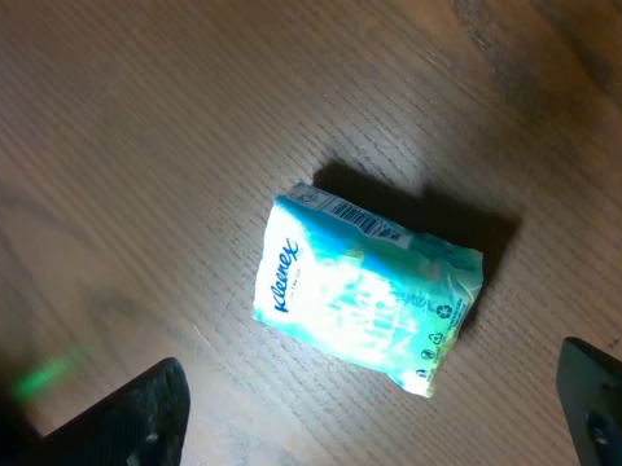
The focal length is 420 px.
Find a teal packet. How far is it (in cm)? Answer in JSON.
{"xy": [368, 285], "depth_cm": 13.2}
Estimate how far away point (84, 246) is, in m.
0.22
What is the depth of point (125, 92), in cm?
18.3
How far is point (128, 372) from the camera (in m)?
0.24
